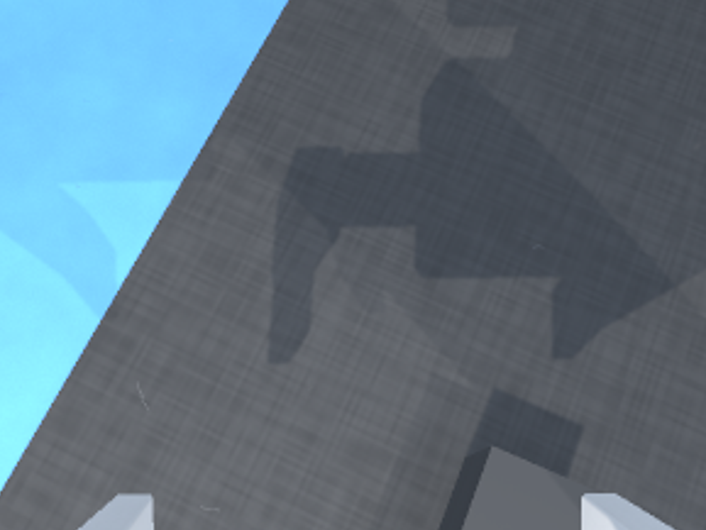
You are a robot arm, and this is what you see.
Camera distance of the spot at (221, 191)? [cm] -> Depth: 27.5 centimetres.
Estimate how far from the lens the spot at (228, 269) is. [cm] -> Maybe 26.4 centimetres.
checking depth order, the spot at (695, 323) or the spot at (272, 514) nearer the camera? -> The spot at (272, 514) is closer to the camera.
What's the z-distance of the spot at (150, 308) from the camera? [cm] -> 25.6 centimetres from the camera.
